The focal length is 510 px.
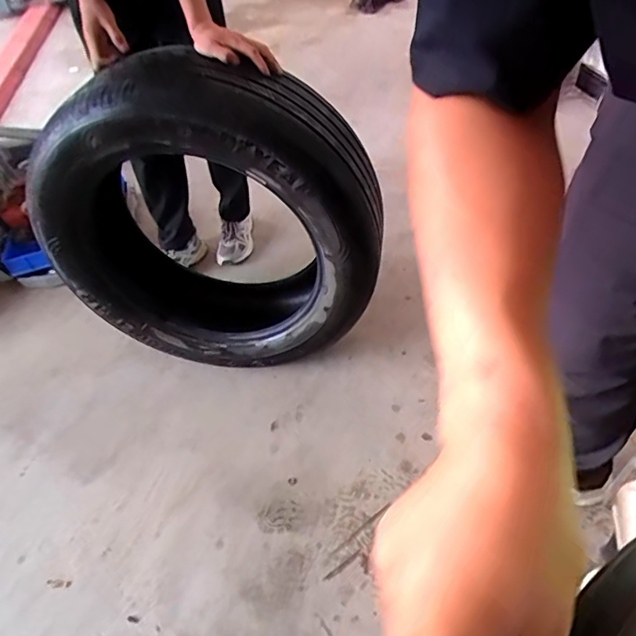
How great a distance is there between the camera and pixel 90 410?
4.143 feet

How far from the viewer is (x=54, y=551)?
1.028 metres

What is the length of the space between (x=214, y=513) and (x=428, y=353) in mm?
635

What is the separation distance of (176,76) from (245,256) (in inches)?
32.03

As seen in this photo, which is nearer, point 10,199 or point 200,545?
point 200,545

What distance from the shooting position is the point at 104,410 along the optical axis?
4.113 feet

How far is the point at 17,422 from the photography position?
1.284 metres

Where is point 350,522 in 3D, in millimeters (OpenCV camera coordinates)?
(65, 412, 1015)

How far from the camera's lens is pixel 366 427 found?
44.98 inches

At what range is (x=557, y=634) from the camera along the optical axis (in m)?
0.197

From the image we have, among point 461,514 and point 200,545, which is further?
point 200,545

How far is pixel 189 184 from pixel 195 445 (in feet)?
2.726

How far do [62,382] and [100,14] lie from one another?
2.840 ft

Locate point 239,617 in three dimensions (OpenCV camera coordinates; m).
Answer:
(-0.144, 0.549, 0.926)

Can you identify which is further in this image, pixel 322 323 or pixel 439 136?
pixel 322 323

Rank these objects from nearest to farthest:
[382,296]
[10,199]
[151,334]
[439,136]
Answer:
[439,136], [151,334], [382,296], [10,199]

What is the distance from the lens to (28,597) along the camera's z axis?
981mm

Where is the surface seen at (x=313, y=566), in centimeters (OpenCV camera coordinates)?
(-0.8, 47.5, 96.6)

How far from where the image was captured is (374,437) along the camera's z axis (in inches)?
44.37

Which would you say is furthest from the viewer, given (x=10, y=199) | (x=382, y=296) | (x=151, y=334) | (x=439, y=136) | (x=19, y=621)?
(x=10, y=199)

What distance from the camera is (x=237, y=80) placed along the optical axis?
839 millimetres

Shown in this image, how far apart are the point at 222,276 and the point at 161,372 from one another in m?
0.374

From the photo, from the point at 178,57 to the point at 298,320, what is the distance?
1.855 feet
